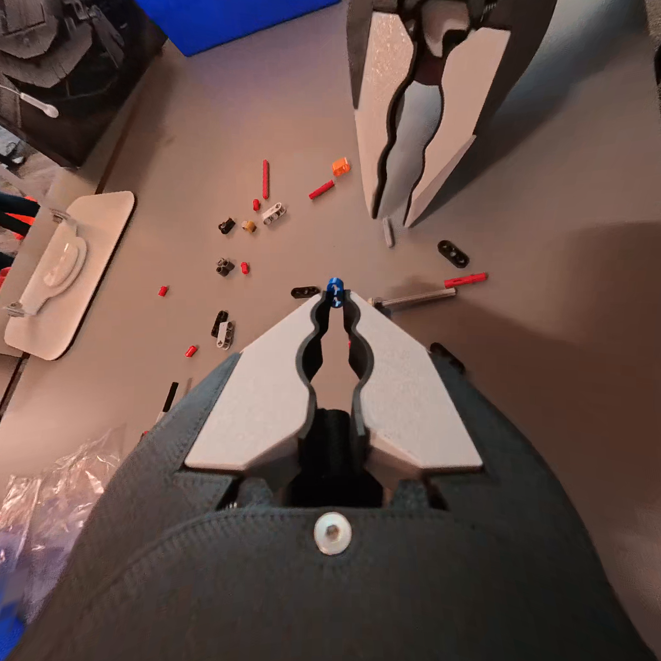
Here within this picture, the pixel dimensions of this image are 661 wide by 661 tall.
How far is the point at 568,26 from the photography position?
207mm

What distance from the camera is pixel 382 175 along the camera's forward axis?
19.0 cm

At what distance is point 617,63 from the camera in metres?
0.185

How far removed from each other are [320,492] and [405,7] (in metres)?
0.256

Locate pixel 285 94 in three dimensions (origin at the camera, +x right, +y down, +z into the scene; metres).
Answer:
(-0.048, -0.257, 0.321)

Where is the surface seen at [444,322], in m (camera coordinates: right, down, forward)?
(0.071, -0.005, 0.182)

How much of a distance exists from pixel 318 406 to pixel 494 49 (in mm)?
212

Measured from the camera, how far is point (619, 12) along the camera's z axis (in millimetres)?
194

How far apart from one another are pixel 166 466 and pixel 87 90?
65.0cm

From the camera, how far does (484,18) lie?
13.8cm

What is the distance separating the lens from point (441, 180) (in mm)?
180

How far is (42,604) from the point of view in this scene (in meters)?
0.239

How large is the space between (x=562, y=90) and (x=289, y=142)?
0.222m

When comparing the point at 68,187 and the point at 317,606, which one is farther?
the point at 68,187

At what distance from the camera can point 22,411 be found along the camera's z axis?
1.117 feet

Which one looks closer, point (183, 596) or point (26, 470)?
point (183, 596)

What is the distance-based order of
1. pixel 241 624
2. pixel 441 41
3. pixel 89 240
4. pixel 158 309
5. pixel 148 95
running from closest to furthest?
pixel 241 624
pixel 441 41
pixel 158 309
pixel 89 240
pixel 148 95
